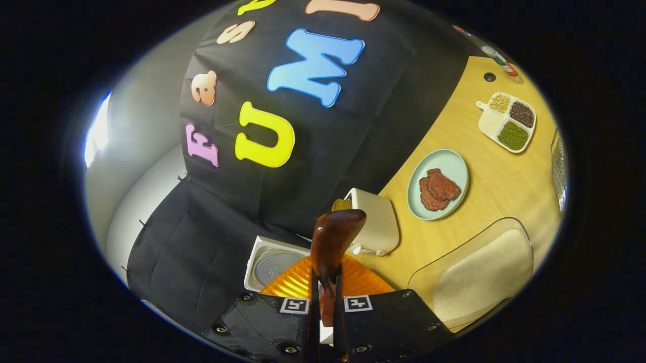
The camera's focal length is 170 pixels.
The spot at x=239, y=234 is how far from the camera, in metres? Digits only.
0.985
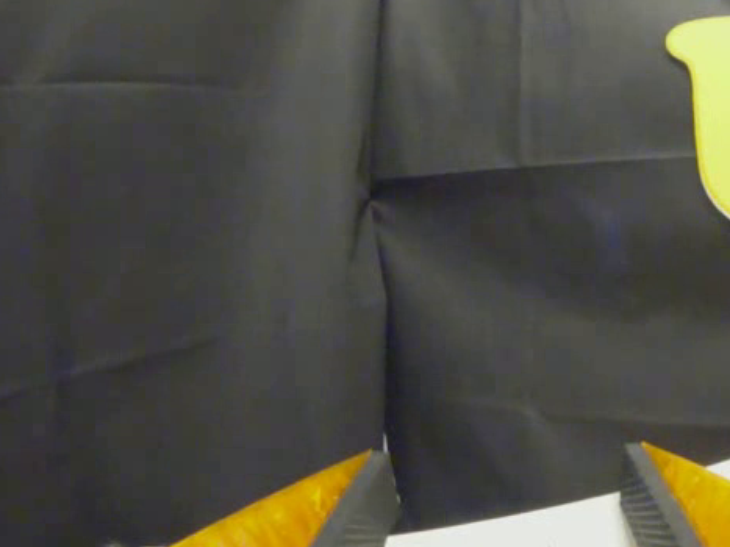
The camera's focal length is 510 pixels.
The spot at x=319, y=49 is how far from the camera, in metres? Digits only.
0.818
